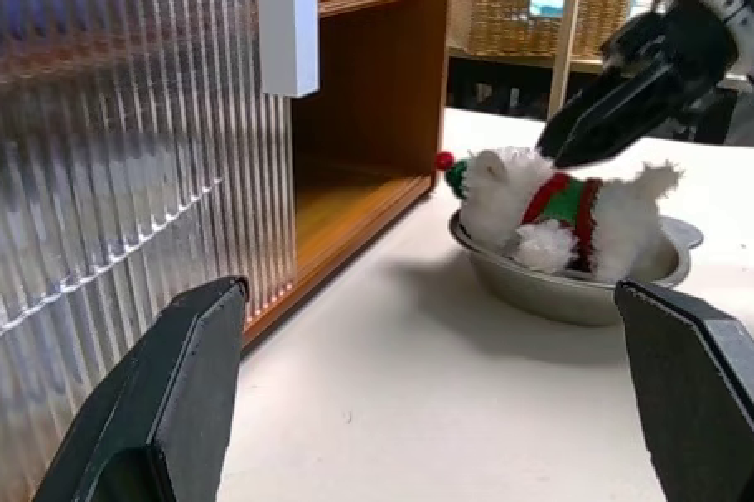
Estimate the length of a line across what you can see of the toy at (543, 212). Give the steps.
Physical size ~ 11.7 cm
Endpoints: (463, 204), (658, 224)
Apparent size = sqrt((658 - 463)**2 + (224 - 204)**2) = 196 px
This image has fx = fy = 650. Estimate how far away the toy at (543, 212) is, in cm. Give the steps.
Depth = focal length * physical size / apparent size = 650 * 11.7 / 196 = 38.8 cm
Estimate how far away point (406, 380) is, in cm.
33.0
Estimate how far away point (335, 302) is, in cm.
39.8
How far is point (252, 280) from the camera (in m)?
0.34
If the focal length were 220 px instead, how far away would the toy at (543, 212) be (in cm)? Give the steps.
Depth = focal length * physical size / apparent size = 220 * 11.7 / 196 = 13.1 cm
